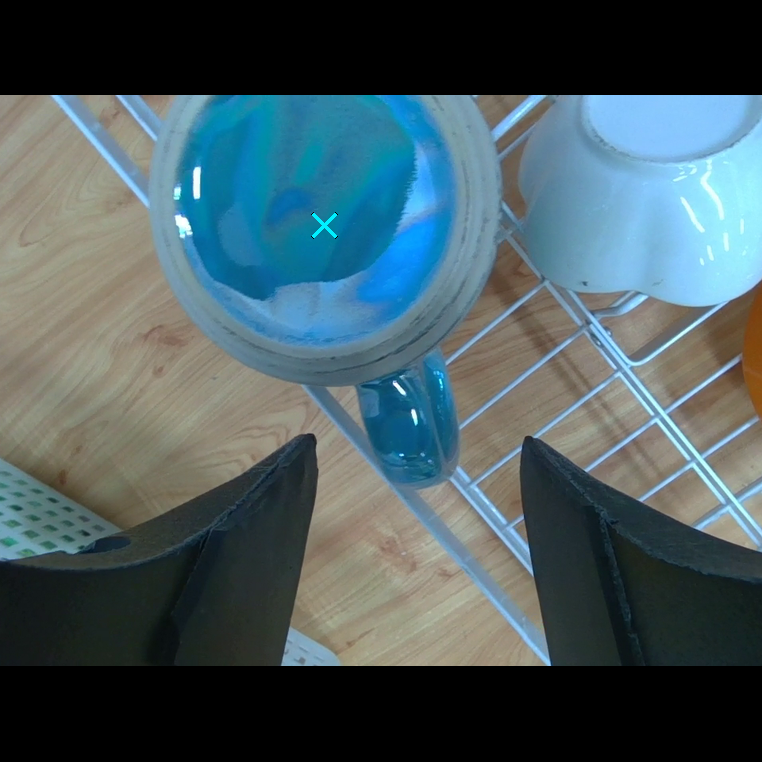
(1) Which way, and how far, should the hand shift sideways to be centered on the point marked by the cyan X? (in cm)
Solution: left 2.1 cm
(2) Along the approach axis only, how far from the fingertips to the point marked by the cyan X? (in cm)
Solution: 2.1 cm
